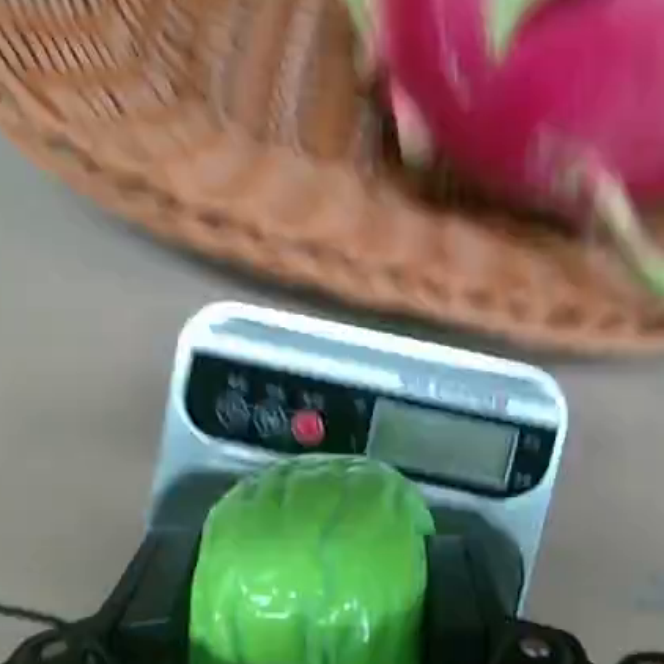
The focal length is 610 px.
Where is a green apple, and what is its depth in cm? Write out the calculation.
Position in the image: (309, 586)
Endpoints: (191, 593), (426, 598)
Span in pixels = sqrt((426 - 191)^2 + (598 - 593)^2) = 235 px
True span: about 4.3 cm
Depth = focal length * true span / span in pixels = 610 * 4.3 / 235 = 11.2 cm
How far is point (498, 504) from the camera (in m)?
0.23
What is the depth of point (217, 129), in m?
0.22
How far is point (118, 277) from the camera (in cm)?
24.1
